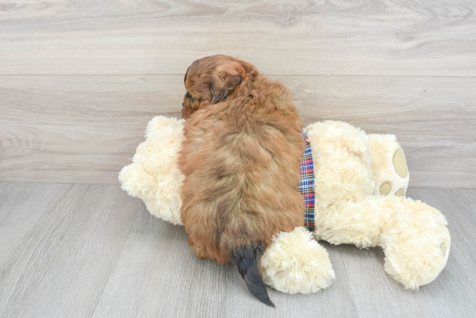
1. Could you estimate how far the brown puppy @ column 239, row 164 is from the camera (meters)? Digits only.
0.514
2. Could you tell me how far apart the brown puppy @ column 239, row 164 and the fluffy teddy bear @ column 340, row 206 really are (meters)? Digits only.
0.157
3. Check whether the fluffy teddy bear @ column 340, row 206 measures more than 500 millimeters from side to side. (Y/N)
N
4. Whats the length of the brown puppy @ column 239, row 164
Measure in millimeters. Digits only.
290
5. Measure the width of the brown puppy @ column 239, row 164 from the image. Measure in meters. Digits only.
0.141
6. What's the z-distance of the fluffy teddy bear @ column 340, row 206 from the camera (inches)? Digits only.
22.8
